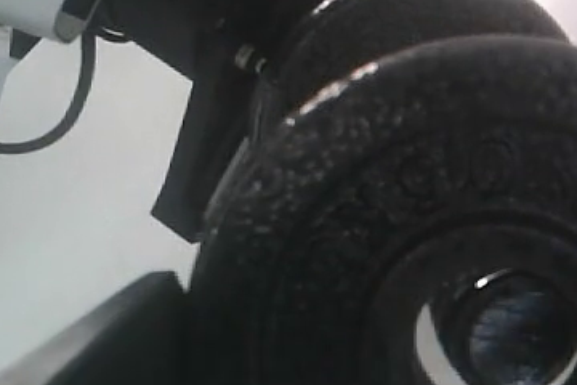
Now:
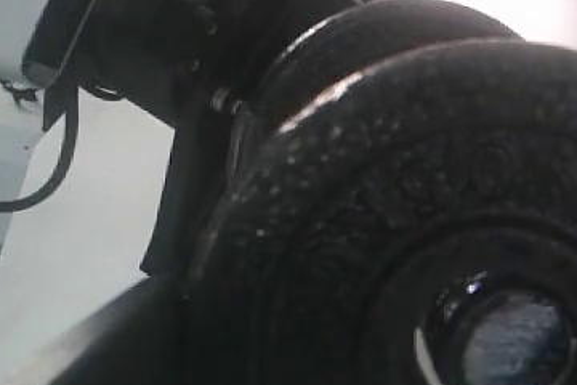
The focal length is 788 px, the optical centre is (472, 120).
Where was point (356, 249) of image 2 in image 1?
moved
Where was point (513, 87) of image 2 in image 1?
moved
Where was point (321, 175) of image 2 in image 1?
moved
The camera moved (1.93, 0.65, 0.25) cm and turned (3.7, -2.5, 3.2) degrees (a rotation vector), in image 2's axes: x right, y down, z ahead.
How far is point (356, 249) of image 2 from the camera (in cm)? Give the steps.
Same point in image 1: it moved, so can't triangulate
Estimated depth ≈ 9.4 cm
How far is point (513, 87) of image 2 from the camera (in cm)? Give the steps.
Same point in image 1: it moved, so can't triangulate
Estimated depth ≈ 9.4 cm
